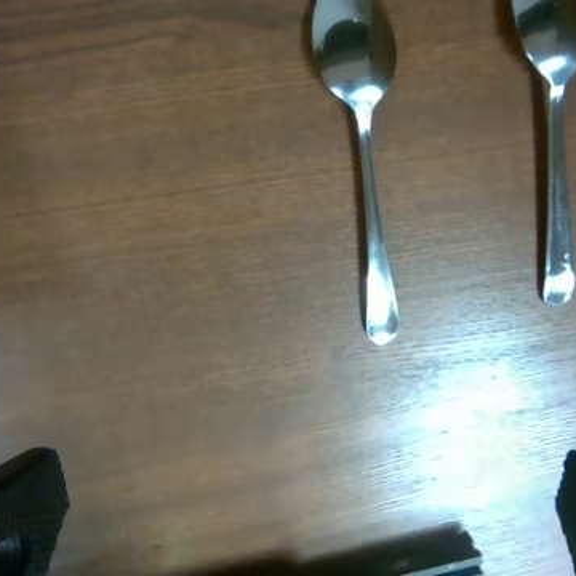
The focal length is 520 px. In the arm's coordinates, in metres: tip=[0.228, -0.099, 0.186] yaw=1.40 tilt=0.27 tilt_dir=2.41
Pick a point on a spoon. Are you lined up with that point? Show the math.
Spoon: pixel (351, 31)
Where the gripper would land: (254, 280)
Gap right in the image: about 0.049 m
Gap up in the image: about 0.126 m
Image right, in the arm's axes = (cos(yaw), sin(yaw)) = (cos(1.40), sin(1.40)) = (0.170, 0.985)
Image up, in the arm's axes = (-sin(yaw), cos(yaw)) = (-0.985, 0.170)
Move = gap right * image right + gap up * image up = 0.049 * (0.170, 0.985) + 0.126 * (-0.985, 0.170) = (-0.116, 0.070) m
Target = tip + move = (0.228, -0.099) + (-0.116, 0.070) = (0.112, -0.029) m
Distance to move = sqrt((-0.116)^2 + 0.070^2) = 0.135 m
Lined up (within 0.02 m)? 0.135 >= 0.02, so no
